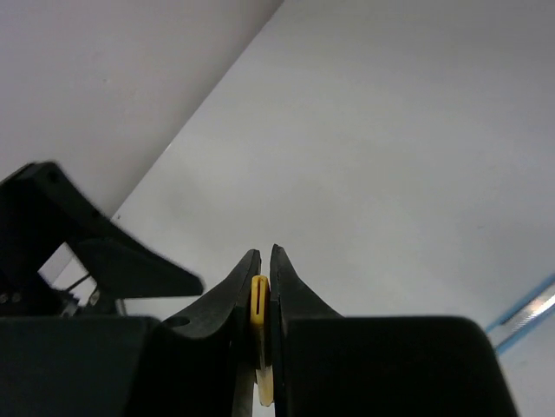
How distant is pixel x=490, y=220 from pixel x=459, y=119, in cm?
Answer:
That's roughly 12.4 centimetres.
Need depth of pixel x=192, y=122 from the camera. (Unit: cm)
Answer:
About 76.3 centimetres from the camera.
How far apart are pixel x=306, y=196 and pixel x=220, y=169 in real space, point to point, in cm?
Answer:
Estimated: 21.4 centimetres.
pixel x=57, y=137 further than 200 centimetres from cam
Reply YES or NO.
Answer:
NO
